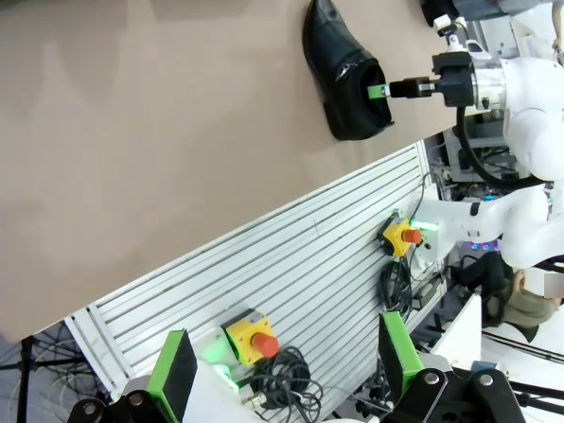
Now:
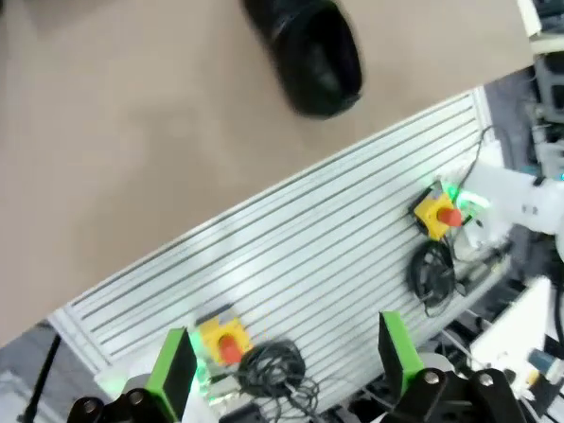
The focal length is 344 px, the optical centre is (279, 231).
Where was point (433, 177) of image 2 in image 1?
[392, 210]
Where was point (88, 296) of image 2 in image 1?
[118, 297]
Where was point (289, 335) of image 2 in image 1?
[294, 342]
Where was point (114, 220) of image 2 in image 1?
[205, 198]
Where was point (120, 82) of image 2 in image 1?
[224, 84]
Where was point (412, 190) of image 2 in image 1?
[378, 219]
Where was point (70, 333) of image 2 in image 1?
[89, 340]
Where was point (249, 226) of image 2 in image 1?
[269, 237]
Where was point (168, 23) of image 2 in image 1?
[260, 51]
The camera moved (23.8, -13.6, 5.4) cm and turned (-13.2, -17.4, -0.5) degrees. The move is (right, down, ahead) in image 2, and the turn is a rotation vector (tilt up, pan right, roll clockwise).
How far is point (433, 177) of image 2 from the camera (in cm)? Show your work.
Match in image 1: (392, 210)
Lens distortion: too large to triangulate
Depth by eye ~ 70.3 cm
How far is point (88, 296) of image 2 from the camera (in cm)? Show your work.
Match in image 1: (118, 297)
Lens distortion: too large to triangulate
Depth by eye ~ 53.3 cm
